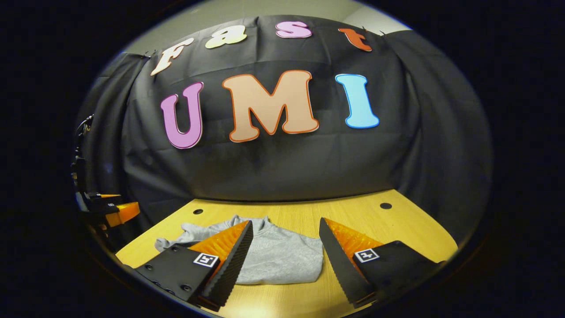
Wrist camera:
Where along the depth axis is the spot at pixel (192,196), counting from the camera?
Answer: It's roughly 63.1 centimetres from the lens.
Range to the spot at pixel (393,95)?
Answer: It's 47.5 centimetres away.
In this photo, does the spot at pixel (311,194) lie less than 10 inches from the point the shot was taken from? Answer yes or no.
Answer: No
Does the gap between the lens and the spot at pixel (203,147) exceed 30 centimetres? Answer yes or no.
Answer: Yes
